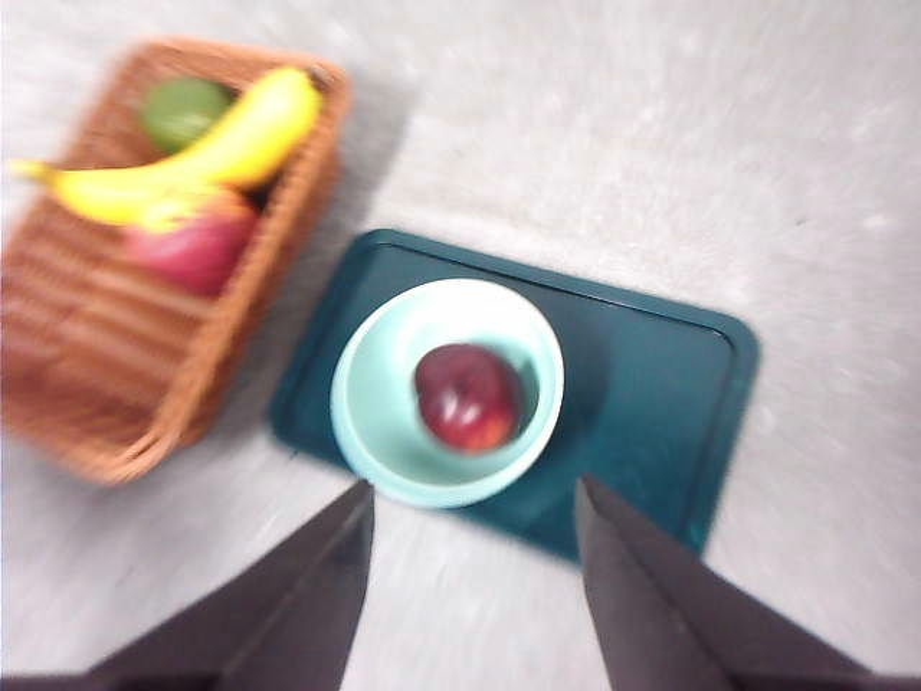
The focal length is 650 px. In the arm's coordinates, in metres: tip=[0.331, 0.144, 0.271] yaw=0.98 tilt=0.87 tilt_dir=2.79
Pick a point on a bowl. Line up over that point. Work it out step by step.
Bowl: at (377, 418)
Where the gripper would land: (595, 607)
Gap right in the picture ≈ -0.110 m
Gap up in the picture ≈ 0.095 m
Picture right, in the arm's axes = (cos(yaw), sin(yaw)) = (cos(0.98), sin(0.98)) = (0.557, 0.830)
Picture up, in the arm's axes = (-sin(yaw), cos(yaw)) = (-0.830, 0.557)
Move = gap right × picture right + gap up × picture up = -0.110 × (0.557, 0.830) + 0.095 × (-0.830, 0.557) = (-0.140, -0.038) m
Goal = tip + move = (0.331, 0.144) + (-0.140, -0.038) = (0.191, 0.106) m
Distance to move = √((-0.140)² + (-0.038)²) = 0.145 m
Lined up before moving (within 0.02 m)? 0.145 ≥ 0.02, so no
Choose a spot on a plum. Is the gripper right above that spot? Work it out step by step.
Plum: at (468, 396)
Where the gripper would land: (595, 607)
Gap right in the picture ≈ -0.051 m
Gap up in the picture ≈ 0.094 m
Picture right, in the arm's axes = (cos(yaw), sin(yaw)) = (cos(0.98), sin(0.98)) = (0.557, 0.830)
Picture up, in the arm's axes = (-sin(yaw), cos(yaw)) = (-0.830, 0.557)
Move = gap right × picture right + gap up × picture up = -0.051 × (0.557, 0.830) + 0.094 × (-0.830, 0.557) = (-0.106, 0.010) m
Goal = tip + move = (0.331, 0.144) + (-0.106, 0.010) = (0.225, 0.154) m
Distance to move = √((-0.106)² + 0.010²) = 0.106 m
Lined up (within 0.02 m)? 0.106 ≥ 0.02, so no
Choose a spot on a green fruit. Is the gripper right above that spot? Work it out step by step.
Green fruit: at (184, 108)
Where the gripper would land: (595, 607)
Gap right in the picture ≈ -0.243 m
Gap up in the picture ≈ 0.309 m
Picture right, in the arm's axes = (cos(yaw), sin(yaw)) = (cos(0.98), sin(0.98)) = (0.557, 0.830)
Picture up, in the arm's axes = (-sin(yaw), cos(yaw)) = (-0.830, 0.557)
Move = gap right × picture right + gap up × picture up = -0.243 × (0.557, 0.830) + 0.309 × (-0.830, 0.557) = (-0.392, -0.030) m
Goal = tip + move = (0.331, 0.144) + (-0.392, -0.030) = (-0.061, 0.114) m
Distance to move = √((-0.392)² + (-0.030)²) = 0.393 m
Lined up (within 0.02 m)? 0.393 ≥ 0.02, so no
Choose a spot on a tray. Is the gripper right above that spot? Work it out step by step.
Tray: at (662, 418)
Where the gripper would land: (595, 607)
Gap right in the picture ≈ 0.045 m
Gap up in the picture ≈ 0.096 m
Picture right, in the arm's axes = (cos(yaw), sin(yaw)) = (cos(0.98), sin(0.98)) = (0.557, 0.830)
Picture up, in the arm's axes = (-sin(yaw), cos(yaw)) = (-0.830, 0.557)
Move = gap right × picture right + gap up × picture up = 0.045 × (0.557, 0.830) + 0.096 × (-0.830, 0.557) = (-0.055, 0.091) m
Goal = tip + move = (0.331, 0.144) + (-0.055, 0.091) = (0.276, 0.235) m
Distance to move = √((-0.055)² + 0.091²) = 0.106 m
Lined up (within 0.02 m)? 0.106 ≥ 0.02, so no
